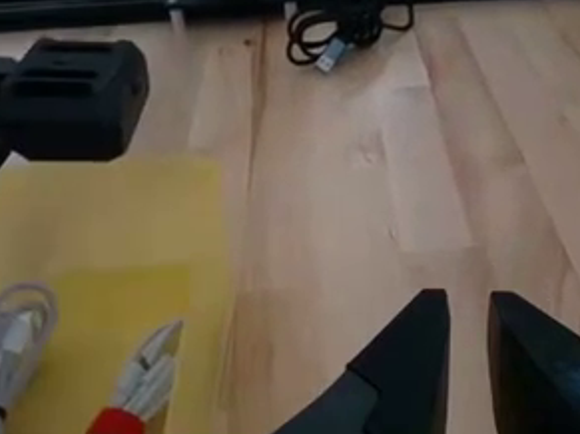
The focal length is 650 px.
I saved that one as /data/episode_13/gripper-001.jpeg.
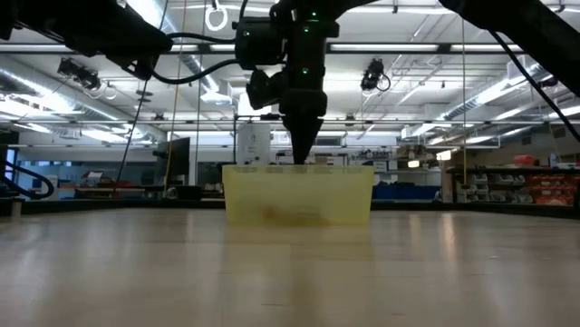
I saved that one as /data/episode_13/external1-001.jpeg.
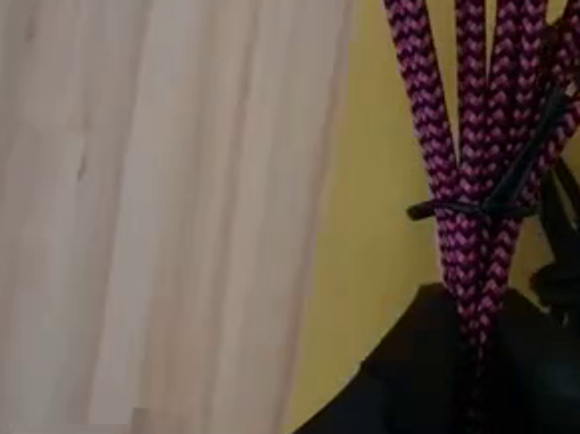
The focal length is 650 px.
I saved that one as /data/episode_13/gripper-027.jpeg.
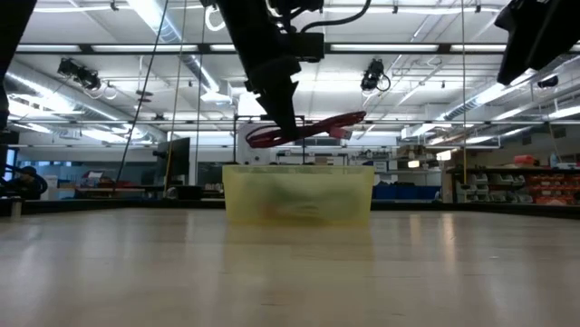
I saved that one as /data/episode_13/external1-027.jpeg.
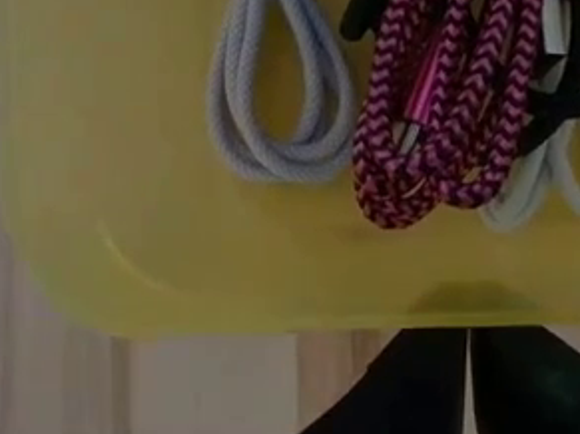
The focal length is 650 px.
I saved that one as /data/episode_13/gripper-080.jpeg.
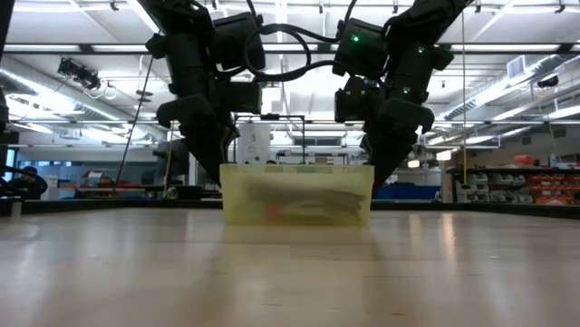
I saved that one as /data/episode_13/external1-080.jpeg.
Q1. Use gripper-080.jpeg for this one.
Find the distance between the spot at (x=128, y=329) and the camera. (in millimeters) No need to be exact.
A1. 166

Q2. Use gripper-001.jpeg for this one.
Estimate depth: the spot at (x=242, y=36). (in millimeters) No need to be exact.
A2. 623

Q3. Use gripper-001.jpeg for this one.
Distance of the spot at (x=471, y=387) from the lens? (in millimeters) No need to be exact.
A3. 297

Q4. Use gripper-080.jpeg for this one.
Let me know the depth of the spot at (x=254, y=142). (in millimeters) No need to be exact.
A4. 140

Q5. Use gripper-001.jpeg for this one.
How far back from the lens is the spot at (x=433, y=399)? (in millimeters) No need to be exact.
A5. 68

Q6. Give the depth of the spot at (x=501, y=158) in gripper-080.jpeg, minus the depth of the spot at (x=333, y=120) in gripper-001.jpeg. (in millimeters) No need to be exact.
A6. -394

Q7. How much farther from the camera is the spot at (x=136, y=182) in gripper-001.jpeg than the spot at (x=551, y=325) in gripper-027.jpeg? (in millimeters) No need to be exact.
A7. 272

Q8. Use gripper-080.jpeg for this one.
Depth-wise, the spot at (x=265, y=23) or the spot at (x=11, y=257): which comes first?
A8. spot at (x=265, y=23)

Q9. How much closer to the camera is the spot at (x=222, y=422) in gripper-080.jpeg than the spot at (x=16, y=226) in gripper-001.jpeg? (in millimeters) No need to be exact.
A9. 213

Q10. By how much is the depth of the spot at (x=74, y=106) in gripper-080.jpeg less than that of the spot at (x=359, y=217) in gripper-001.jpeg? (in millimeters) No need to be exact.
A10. 238

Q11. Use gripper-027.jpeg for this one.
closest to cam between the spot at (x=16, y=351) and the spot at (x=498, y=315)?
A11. spot at (x=498, y=315)

